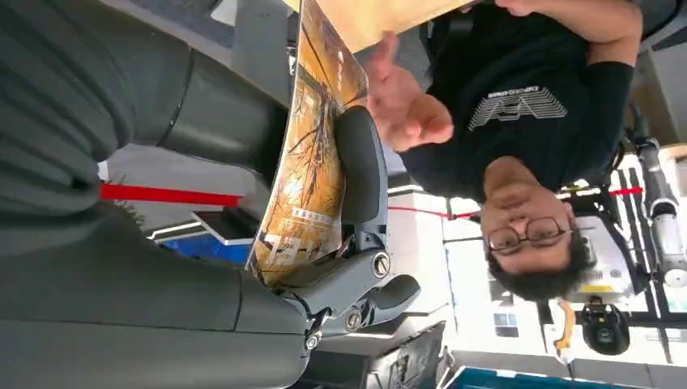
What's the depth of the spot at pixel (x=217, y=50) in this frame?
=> 1.80 m
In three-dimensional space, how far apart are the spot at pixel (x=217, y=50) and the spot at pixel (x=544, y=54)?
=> 1.58 m
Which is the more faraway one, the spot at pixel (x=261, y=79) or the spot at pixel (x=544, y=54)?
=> the spot at pixel (x=261, y=79)
